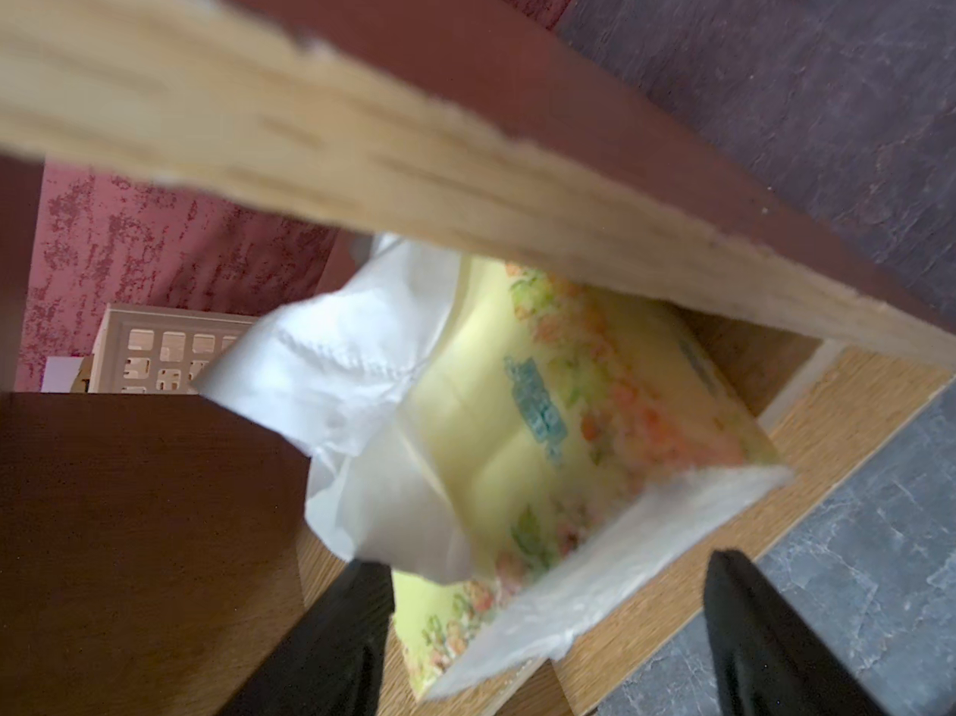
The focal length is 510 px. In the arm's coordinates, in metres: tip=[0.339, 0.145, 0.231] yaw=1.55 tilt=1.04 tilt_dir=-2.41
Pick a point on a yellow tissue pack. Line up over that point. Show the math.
Yellow tissue pack: at (581, 433)
Spot straight below the gripper: (543, 584)
Gap right in the picture ~ 0.015 m
Gap up in the picture ~ 0.026 m
Picture right, in the arm's axes = (cos(yaw), sin(yaw)) = (cos(1.55), sin(1.55)) = (0.021, 1.000)
Picture up, in the arm's axes = (-sin(yaw), cos(yaw)) = (-1.000, 0.021)
Move = gap right * picture right + gap up * picture up = 0.015 * (0.021, 1.000) + 0.026 * (-1.000, 0.021) = (-0.026, 0.016) m
Target = tip + move = (0.339, 0.145) + (-0.026, 0.016) = (0.313, 0.161) m
Length of the move = sqrt((-0.026)**2 + 0.016**2) = 0.031 m
Lined up before moving (within 0.02 m)? 0.031 >= 0.02, so no
